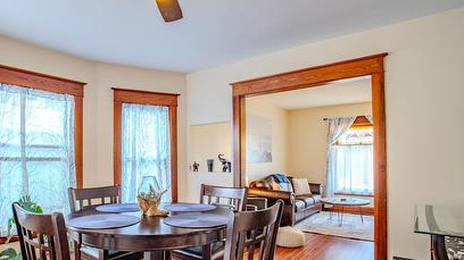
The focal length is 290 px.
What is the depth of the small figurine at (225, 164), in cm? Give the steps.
Opposite edges: (222, 154), (228, 172)
Actual size ≈ 27.7 cm
Apparent size = √((228 - 222)² + (172 - 154)²) = 19 px
Depth = focal length × actual size / apparent size = 290 × 27.7 / 19 = 422.8 cm
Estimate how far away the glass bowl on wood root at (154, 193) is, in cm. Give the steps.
Opposite edges: (152, 175), (152, 216)
Actual size ≈ 28.9 cm
Apparent size = 216 - 175 = 41 px
Depth = focal length × actual size / apparent size = 290 × 28.9 / 41 = 204.4 cm
